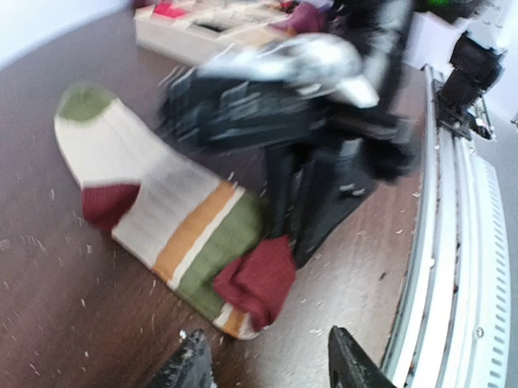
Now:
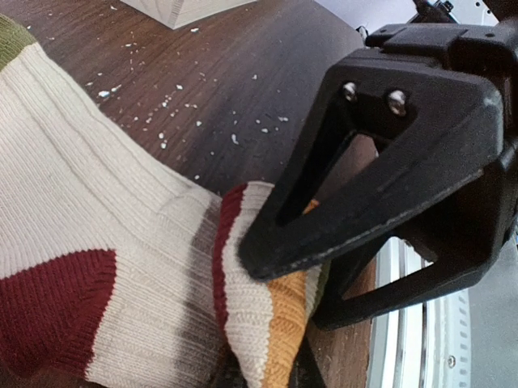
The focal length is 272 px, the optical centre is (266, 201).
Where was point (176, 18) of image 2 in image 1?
hidden
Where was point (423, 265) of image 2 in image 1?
[459, 255]
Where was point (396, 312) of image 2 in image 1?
[427, 282]
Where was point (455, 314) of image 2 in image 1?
[491, 299]
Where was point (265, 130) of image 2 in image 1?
hidden
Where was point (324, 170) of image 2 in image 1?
moved
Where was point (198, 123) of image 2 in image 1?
hidden
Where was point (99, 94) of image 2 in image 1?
hidden
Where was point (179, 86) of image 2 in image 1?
hidden
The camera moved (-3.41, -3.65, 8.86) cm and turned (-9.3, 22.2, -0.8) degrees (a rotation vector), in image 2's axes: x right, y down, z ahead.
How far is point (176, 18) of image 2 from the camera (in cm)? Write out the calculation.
In image 1: hidden, so can't triangulate
Depth by eye ≈ 15.9 cm
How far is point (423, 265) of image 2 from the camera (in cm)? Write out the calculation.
In image 1: (459, 255)
Lens distortion: too large to triangulate
Depth by eye ≈ 18.7 cm
